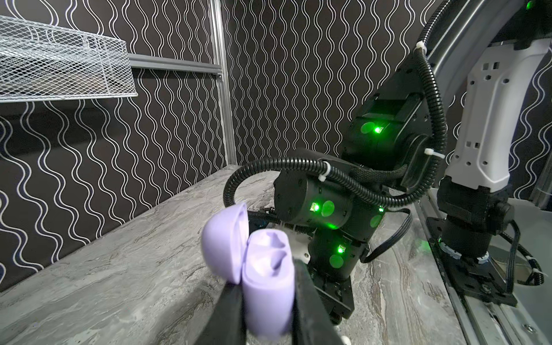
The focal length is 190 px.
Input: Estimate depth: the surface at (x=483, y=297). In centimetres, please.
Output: ~29.5 cm.
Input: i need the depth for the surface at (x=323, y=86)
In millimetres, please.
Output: ~673 mm.
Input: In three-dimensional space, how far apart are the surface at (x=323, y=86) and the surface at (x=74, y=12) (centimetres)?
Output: ~67.1 cm.
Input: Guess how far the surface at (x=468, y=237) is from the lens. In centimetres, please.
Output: ~33.8 cm.
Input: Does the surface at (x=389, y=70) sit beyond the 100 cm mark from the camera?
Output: No.
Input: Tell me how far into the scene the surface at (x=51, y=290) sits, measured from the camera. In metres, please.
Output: ~0.346 m.
